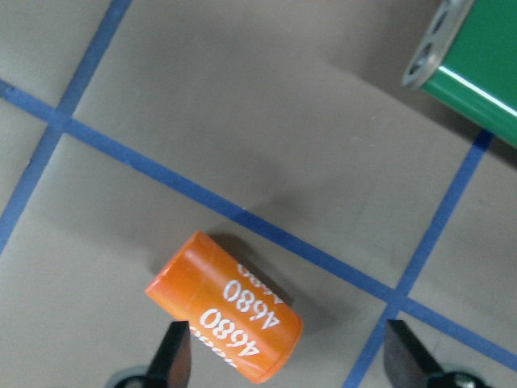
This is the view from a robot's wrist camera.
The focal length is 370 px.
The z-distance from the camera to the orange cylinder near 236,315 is 19 cm.
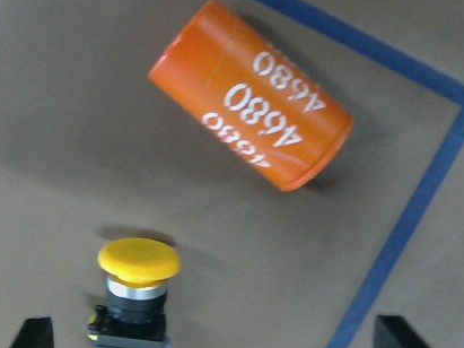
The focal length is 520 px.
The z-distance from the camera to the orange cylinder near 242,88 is 21 cm.
